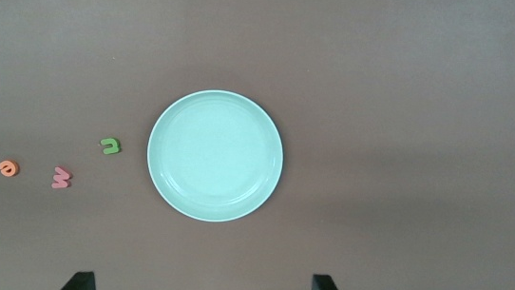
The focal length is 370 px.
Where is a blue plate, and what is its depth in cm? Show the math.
Location: (215, 157)
Opposite edges: (147, 155), (282, 155)
Size in pixels = 282 - 147 = 135 px
Real size ≈ 19.8 cm
Depth = focal length · real size / size in pixels = 370 · 19.8 / 135 = 54.3 cm
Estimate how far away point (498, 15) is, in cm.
51.0
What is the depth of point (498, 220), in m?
0.575
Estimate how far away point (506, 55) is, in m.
0.521
